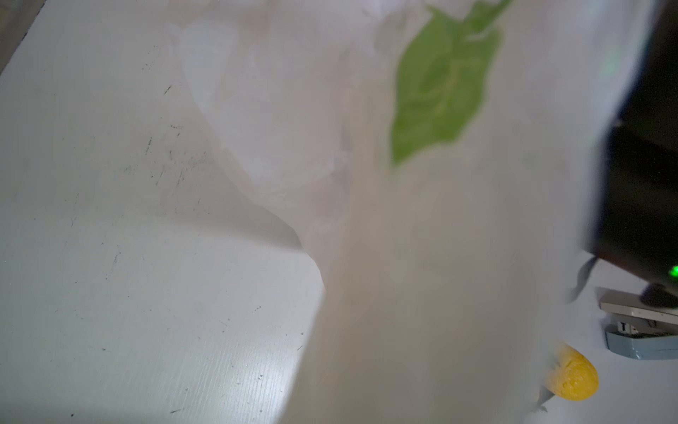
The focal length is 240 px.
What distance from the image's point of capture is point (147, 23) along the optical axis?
0.942ft

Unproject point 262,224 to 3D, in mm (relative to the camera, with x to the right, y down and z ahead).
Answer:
(-86, 13, 270)

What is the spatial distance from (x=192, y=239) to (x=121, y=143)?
0.123 meters

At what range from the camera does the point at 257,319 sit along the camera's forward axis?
0.251m

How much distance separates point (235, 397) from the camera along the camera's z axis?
0.765ft

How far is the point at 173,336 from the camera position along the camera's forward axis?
231 millimetres

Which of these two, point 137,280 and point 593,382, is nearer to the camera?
point 137,280

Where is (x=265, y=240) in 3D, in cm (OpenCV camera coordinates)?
(-8.3, 3.0, 26.8)

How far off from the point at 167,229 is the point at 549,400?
1.661ft

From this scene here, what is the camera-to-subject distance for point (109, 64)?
0.268m

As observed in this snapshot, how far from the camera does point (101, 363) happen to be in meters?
0.215

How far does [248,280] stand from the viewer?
256 millimetres

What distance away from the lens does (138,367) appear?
0.724 ft

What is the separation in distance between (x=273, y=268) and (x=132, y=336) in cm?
14.0

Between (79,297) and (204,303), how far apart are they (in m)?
0.108

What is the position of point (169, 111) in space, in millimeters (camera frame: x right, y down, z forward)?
(-195, -108, 272)

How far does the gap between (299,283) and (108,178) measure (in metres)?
0.224

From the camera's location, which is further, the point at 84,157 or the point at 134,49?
the point at 134,49

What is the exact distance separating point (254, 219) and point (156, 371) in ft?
0.525

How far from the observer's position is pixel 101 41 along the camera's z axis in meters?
0.270
